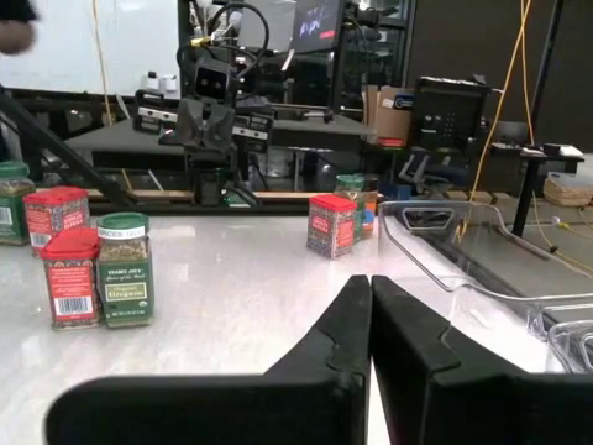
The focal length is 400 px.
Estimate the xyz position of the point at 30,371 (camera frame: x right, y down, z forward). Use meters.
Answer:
(-0.220, 0.124, 0.350)

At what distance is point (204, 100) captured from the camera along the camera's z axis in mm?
565

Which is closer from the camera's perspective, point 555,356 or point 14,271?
point 555,356

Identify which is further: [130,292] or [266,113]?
[266,113]

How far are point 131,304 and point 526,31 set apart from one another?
4187 millimetres

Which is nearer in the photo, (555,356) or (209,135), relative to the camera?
(555,356)

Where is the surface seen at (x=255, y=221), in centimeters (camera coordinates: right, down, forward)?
(-7.3, -0.1, 74.0)

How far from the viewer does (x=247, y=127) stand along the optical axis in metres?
0.589

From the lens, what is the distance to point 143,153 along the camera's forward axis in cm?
104.8

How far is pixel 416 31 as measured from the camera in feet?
10.770

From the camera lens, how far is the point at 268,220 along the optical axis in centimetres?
75.3

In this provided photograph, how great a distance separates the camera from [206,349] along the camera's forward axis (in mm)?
385

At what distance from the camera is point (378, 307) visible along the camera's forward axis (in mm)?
83

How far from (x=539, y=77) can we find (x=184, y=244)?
407.3 cm

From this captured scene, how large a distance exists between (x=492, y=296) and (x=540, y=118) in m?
4.032

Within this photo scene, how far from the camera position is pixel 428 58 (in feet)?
11.006

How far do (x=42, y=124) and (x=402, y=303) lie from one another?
2.455 feet
